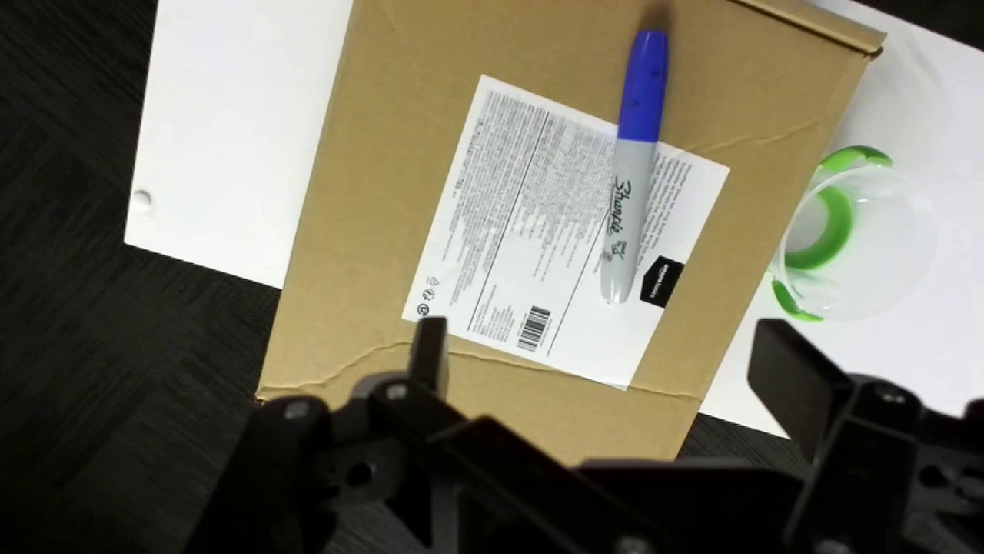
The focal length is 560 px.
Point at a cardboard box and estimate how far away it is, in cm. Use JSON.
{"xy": [345, 246], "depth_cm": 30.5}
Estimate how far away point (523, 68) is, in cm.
28.1
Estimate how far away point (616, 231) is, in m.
0.291
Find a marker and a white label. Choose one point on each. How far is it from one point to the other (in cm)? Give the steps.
Marker: at (634, 177), depth ≈ 28.0 cm
White label: at (530, 231), depth ≈ 30.6 cm
Gap in the image plane ≈ 5.6 cm
Depth gap = 30.6 − 28.0 = 2.6 cm
Distance = √(gap in the image plane² + depth gap²) = √(5.6² + 2.6²) = 6.2 cm
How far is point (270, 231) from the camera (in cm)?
38.8
